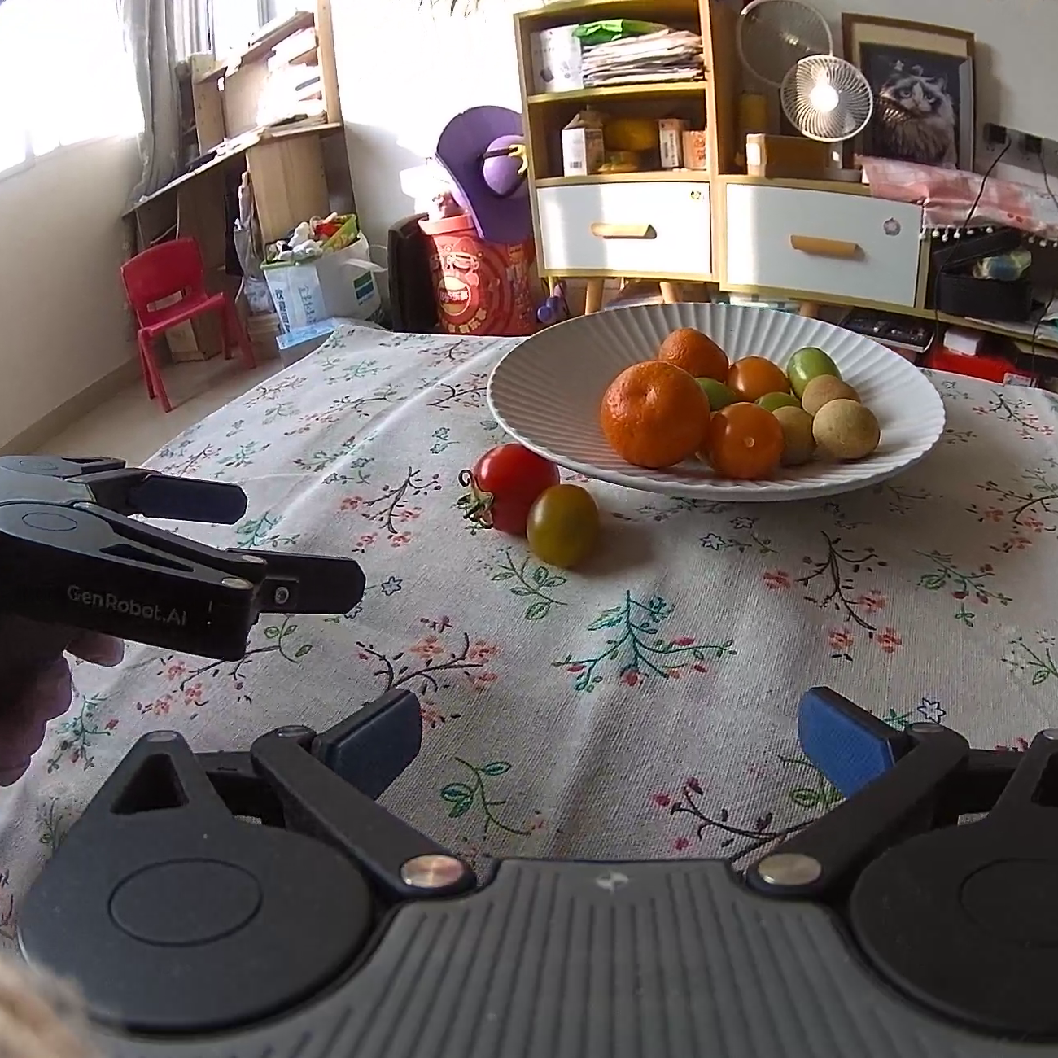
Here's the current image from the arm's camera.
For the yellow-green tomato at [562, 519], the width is 2.6 cm.
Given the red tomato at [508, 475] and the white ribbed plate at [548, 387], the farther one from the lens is the white ribbed plate.
